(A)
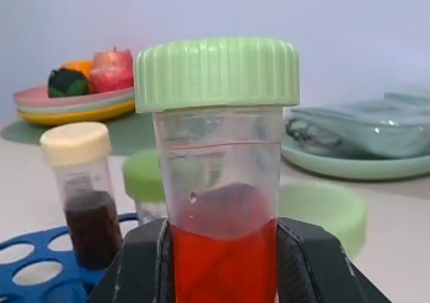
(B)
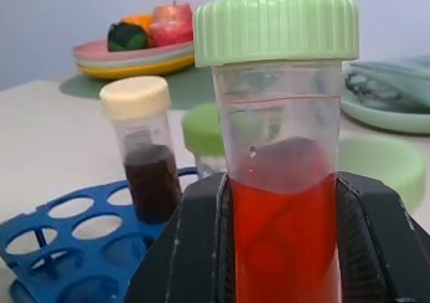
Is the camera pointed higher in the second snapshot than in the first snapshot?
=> no
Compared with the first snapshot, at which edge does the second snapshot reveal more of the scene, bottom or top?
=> bottom
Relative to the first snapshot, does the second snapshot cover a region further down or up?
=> down
